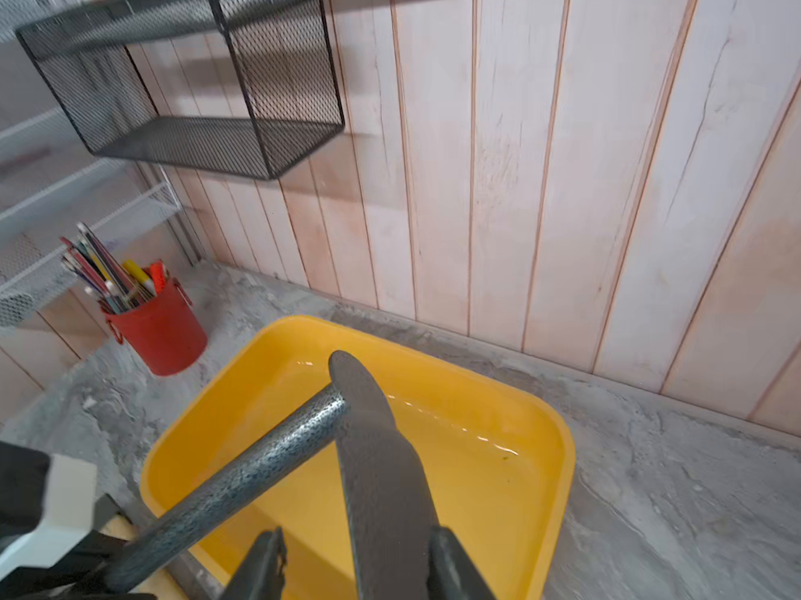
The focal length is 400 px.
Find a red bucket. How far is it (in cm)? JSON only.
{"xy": [161, 329], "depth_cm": 53.6}
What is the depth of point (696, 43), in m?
0.270
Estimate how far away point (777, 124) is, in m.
0.269
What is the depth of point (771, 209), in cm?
29.5
